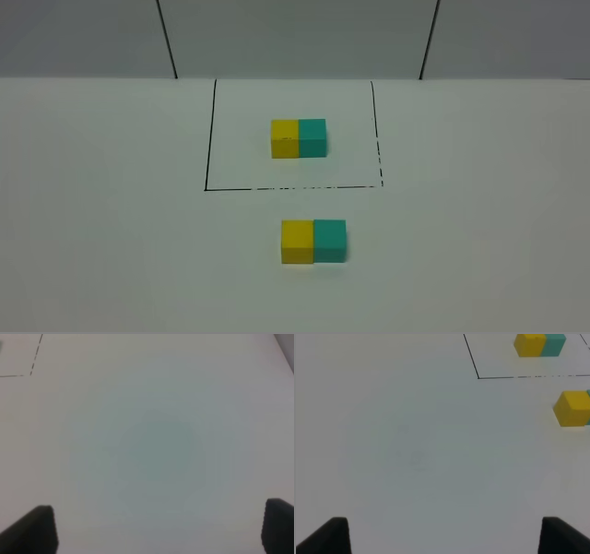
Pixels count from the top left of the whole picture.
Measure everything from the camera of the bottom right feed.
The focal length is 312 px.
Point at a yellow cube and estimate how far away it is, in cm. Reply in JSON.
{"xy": [574, 408], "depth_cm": 46.7}
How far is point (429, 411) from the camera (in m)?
0.489
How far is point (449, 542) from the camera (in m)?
0.363
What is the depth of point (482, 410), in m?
0.498
